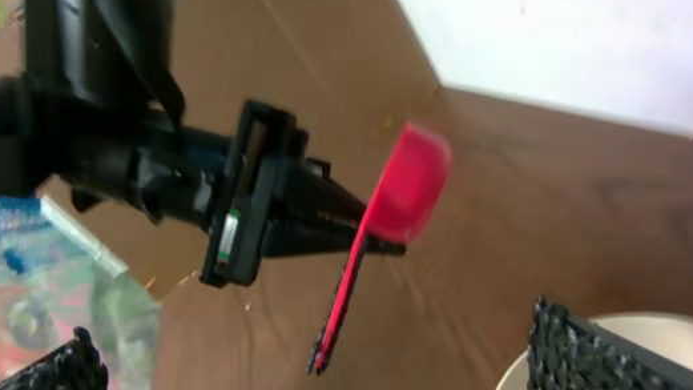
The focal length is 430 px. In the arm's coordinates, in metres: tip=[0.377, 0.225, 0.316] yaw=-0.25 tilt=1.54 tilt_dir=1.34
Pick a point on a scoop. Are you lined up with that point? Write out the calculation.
Scoop: pixel (415, 172)
Going straight down, the gripper lands: below the image
Gap right in the image ≈ 0.043 m
Gap up in the image ≈ 0.123 m
Image right, in the arm's axes = (cos(yaw), sin(yaw)) = (cos(-0.25), sin(-0.25)) = (0.969, -0.247)
Image up, in the arm's axes = (-sin(yaw), cos(yaw)) = (0.247, 0.969)
Move = gap right * image right + gap up * image up = 0.043 * (0.969, -0.247) + 0.123 * (0.247, 0.969) = (0.072, 0.109) m
Goal = tip + move = (0.377, 0.225) + (0.072, 0.109) = (0.449, 0.334) m
Length of the move = sqrt(0.072^2 + 0.109^2) = 0.131 m
Lined up (within 0.02 m)? 0.131 >= 0.02, so no
